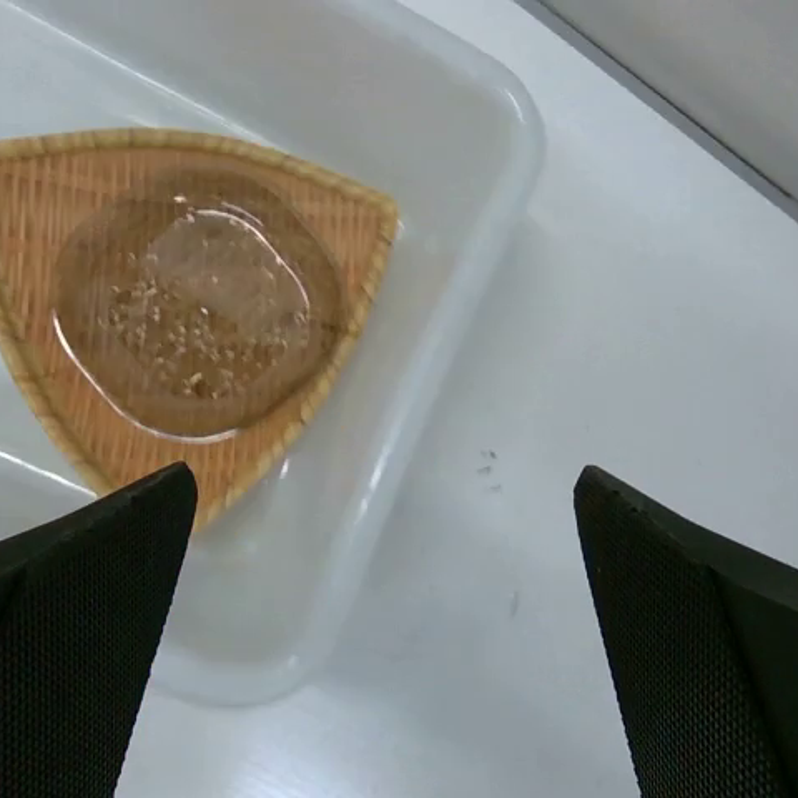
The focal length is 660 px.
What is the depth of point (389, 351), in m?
0.344
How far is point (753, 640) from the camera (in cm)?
7.1
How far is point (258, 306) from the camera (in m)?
0.368
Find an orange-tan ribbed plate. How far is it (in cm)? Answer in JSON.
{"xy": [25, 195], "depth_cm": 33.6}
